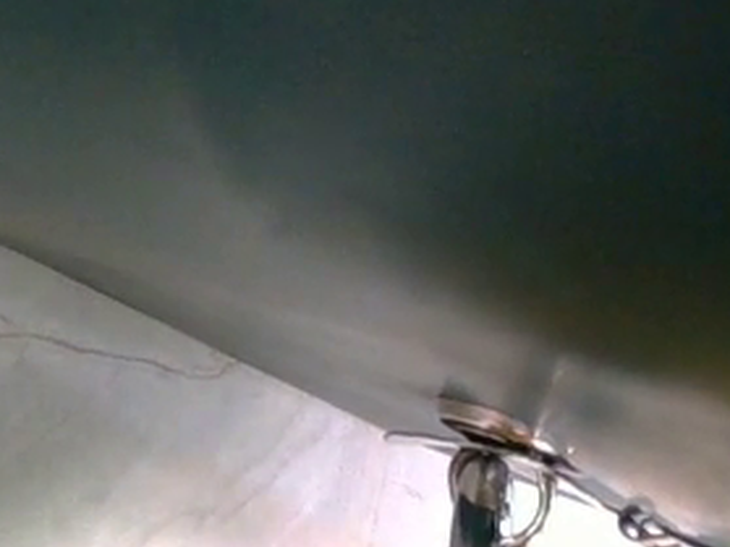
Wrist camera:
How long would a straight line from point 378,469 to point 215,399 be (millimeters)? Format: JSON Answer: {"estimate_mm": 53}
Which one is farther, camera-wise: point 378,469 or point 64,297? Format: JSON Answer: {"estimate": "point 378,469"}
I'd like to know which is nearer the camera: point 87,257 or point 215,399. Format: JSON Answer: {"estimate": "point 87,257"}
Distance of point 134,475 from camera < 60 millimeters? Format: JSON Answer: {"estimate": false}
